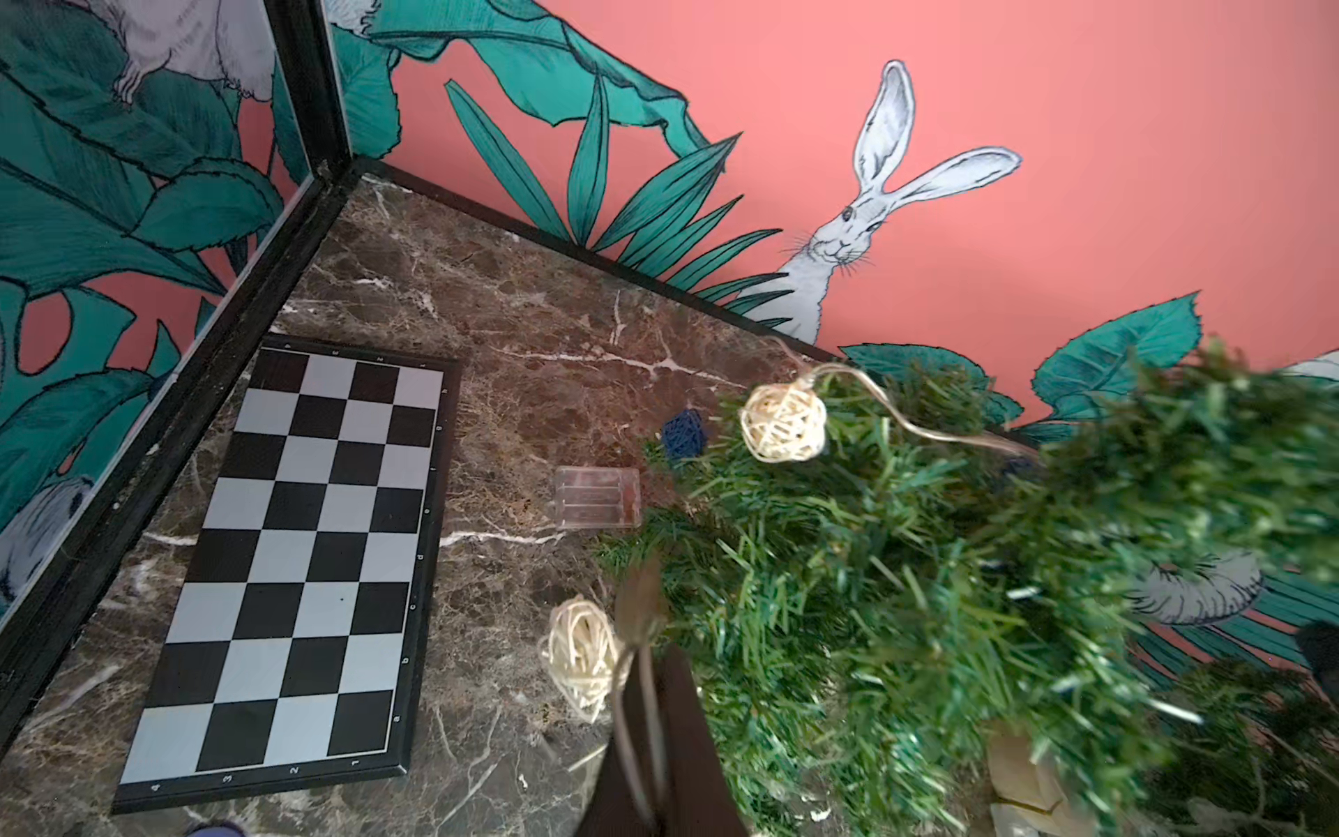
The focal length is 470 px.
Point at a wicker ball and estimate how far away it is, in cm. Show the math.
Position in the image: (783, 416)
Edge pixels: (741, 426), (825, 419)
Size in pixels = sqrt((825 - 741)^2 + (426 - 419)^2) = 84 px
Real size ≈ 3.1 cm
Depth = focal length * real size / size in pixels = 470 * 3.1 / 84 = 17.3 cm
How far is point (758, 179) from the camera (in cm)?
47.6
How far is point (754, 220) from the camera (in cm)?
51.8
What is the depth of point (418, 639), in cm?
32.7
